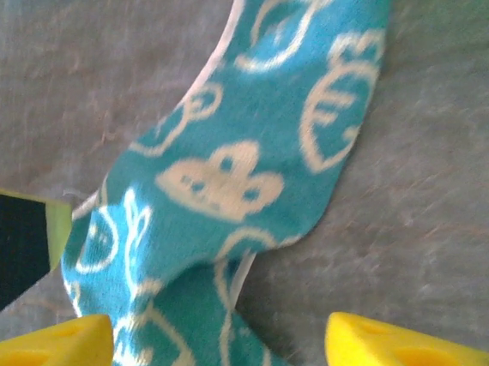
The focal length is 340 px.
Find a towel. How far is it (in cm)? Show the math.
Pixel: (232, 177)
Opposite edges: (107, 174), (318, 219)
Apparent size = √((318 − 107)² + (219 − 174)²) = 216 px
Actual size ≈ 11.3 cm
Depth = focal length × actual size / apparent size = 340 × 11.3 / 216 = 17.8 cm
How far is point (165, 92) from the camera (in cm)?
22.1
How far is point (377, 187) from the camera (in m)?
0.17
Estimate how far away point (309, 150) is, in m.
0.16
